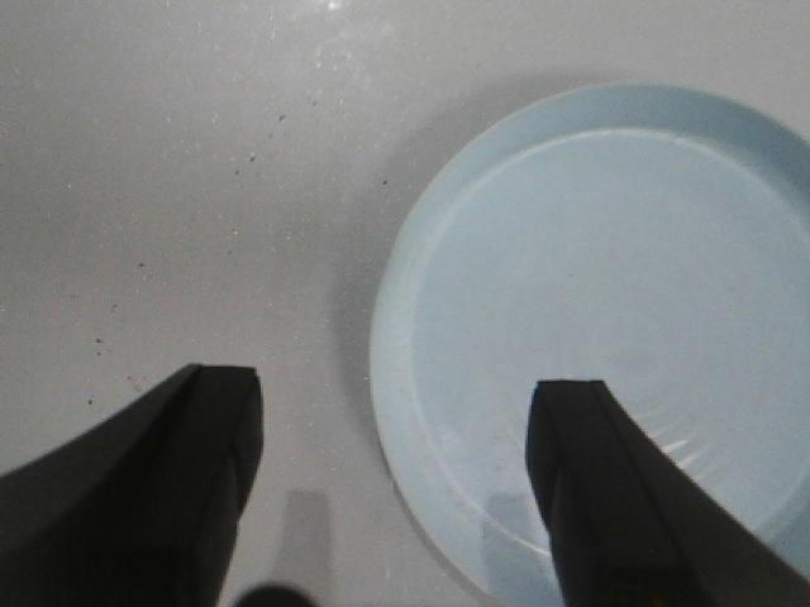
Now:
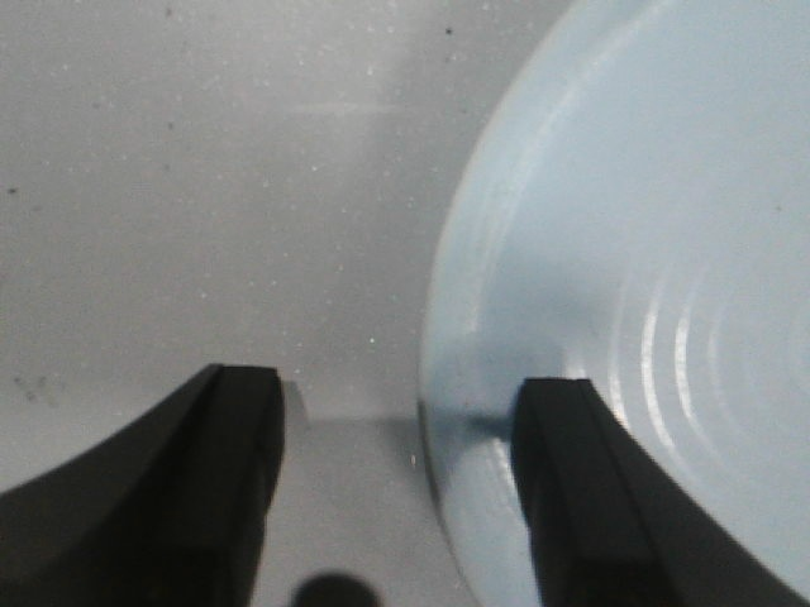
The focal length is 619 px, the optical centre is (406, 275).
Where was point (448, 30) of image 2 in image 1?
[384, 182]
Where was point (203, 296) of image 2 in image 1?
[242, 327]
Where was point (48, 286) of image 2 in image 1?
[152, 321]
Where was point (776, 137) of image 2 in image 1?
[564, 238]
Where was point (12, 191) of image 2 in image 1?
[138, 267]
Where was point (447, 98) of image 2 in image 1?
[383, 217]
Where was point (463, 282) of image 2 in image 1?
[394, 318]
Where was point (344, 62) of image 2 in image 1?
[328, 198]
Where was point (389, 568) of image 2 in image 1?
[349, 507]
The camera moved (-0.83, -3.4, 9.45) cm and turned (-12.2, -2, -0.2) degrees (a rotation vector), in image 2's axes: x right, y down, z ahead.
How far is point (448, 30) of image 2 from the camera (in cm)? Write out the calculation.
In image 1: (384, 182)
Lens distortion: small
Corrected for the turn = (384, 182) rotated by (12.2, 2, 0.2) degrees = (406, 41)
Shift in x = 406 - 448 = -42 px
Pixels from centre = 406 - 406 = 0 px
Depth = (focal length * move right - pixels from centre * move ahead) / shift = (619 * (-0.83) - 0 * 9.45) / (-42) = (-513.77 - 0) / (-42) = -513.77 / (-42) = 12.2 cm
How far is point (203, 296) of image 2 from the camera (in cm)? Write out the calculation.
In image 1: (242, 327)
Lens distortion: small
Corrected for the turn = (242, 327) rotated by (12.2, 2, 0.2) degrees = (264, 194)
Shift in y = 194 - 296 = -102 px
Pixels from centre = 194 - 275 = -81 px
Depth = (focal length * move down - pixels from centre * move ahead) / shift = (619 * (-3.4) - (-81) * 9.45) / (-102) = (-2104.6 - (-765.45)) / (-102) = -1339.15 / (-102) = 13.1 cm
